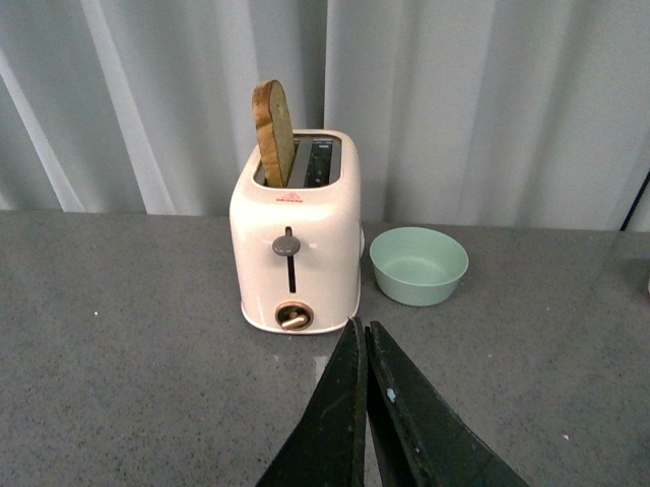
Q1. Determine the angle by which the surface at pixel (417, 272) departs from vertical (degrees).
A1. 83 degrees

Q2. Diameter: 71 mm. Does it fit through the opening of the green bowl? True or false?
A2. true

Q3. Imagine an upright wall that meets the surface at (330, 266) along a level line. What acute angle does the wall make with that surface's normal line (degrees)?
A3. 89 degrees

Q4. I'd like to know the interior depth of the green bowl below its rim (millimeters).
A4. 45 mm

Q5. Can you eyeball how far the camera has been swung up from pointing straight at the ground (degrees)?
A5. 58 degrees

